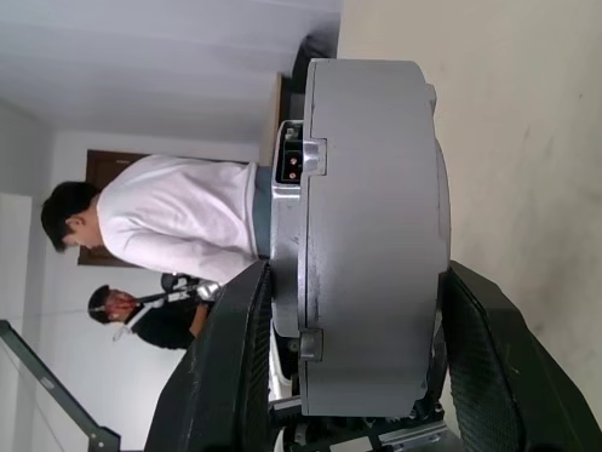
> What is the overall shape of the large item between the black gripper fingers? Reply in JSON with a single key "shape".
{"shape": "rectangular with rounded edges"}
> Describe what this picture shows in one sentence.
A sideways view shows two black gripper fingers on either side of a gray, case-like object, with two people in a white-walled room in the background.
> From this vantage point, how far off is the spot at (367, 230)?
8.6 cm
